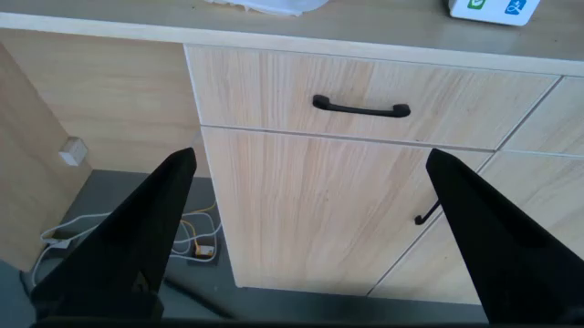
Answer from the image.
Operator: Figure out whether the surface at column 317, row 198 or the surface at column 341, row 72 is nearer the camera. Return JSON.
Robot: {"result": "surface at column 341, row 72"}
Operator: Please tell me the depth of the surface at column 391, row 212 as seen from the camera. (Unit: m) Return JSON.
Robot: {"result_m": 0.609}
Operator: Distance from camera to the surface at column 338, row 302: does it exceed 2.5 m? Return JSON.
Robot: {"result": false}
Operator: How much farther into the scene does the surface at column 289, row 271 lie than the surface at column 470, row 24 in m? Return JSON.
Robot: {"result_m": 0.488}
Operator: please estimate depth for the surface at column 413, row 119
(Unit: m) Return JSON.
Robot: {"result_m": 0.422}
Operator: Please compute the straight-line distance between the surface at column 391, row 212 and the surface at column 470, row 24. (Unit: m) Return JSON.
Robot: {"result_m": 0.350}
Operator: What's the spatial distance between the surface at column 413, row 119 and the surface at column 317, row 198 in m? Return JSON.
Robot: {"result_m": 0.234}
